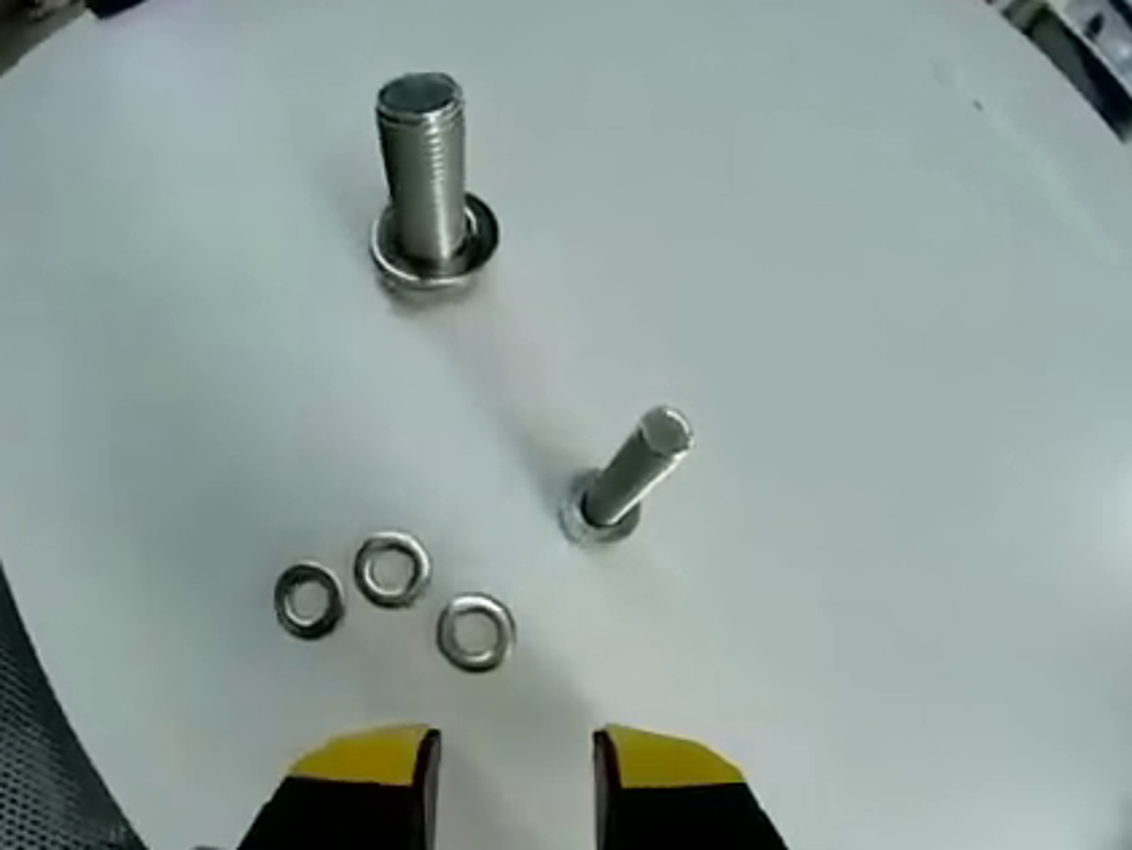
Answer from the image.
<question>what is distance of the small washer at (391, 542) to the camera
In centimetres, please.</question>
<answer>14.3 centimeters.</answer>
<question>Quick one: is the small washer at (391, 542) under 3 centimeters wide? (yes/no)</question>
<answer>Yes.</answer>
